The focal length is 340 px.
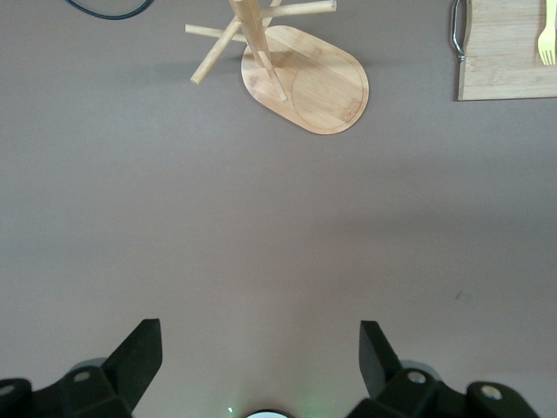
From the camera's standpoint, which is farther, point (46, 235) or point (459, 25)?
point (46, 235)

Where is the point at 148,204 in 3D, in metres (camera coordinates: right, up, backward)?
(-0.244, 0.016, -0.619)

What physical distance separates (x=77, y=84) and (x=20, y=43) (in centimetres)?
10.9

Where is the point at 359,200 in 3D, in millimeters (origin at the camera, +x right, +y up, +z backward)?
(140, 22, -609)

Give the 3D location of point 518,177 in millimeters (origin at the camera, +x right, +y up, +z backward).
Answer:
(421, 63, -594)

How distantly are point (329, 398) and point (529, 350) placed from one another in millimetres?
412

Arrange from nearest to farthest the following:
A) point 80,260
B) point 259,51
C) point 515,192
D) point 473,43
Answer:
point 259,51 → point 473,43 → point 515,192 → point 80,260

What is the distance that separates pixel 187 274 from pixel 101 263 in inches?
6.62

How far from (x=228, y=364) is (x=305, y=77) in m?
0.57

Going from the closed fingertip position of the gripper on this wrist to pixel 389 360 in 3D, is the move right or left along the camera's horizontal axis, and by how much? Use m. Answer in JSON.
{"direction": "right", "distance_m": 0.048}

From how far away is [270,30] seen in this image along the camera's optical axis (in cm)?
54.3

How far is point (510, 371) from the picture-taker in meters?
0.68

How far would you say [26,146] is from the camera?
0.60 metres

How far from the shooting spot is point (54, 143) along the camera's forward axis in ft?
1.96

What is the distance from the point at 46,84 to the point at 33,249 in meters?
0.31

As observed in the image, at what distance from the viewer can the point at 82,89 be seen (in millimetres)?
578

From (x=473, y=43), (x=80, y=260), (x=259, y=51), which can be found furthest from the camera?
(x=80, y=260)

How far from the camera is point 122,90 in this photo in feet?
1.89

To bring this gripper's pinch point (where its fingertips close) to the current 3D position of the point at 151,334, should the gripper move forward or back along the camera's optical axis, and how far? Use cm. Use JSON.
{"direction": "back", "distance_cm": 2.4}

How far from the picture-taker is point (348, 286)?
646 mm

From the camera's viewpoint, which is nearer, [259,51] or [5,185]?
[259,51]

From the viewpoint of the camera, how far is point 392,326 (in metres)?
0.66

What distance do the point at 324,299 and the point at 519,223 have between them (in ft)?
1.26

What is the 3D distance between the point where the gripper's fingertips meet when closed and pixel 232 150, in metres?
0.47

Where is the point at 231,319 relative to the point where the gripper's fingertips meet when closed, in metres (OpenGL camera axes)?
(-0.089, -0.148, -0.502)

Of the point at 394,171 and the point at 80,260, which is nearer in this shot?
the point at 394,171

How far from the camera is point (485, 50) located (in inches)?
21.08
